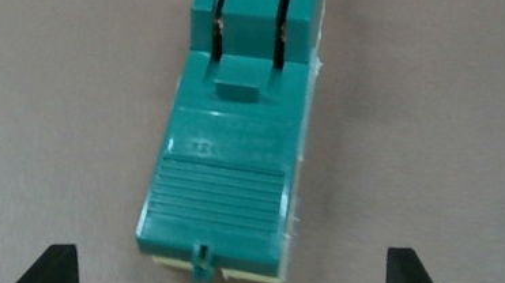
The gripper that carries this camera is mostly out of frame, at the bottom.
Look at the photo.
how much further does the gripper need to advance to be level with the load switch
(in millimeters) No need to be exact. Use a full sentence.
To be level with the load switch, the gripper must still advance 12mm.
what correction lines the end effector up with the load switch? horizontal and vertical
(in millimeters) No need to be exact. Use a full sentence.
The in-plane displacement between the gripper axis and the load switch amounts to 3mm to the right and 50mm up.
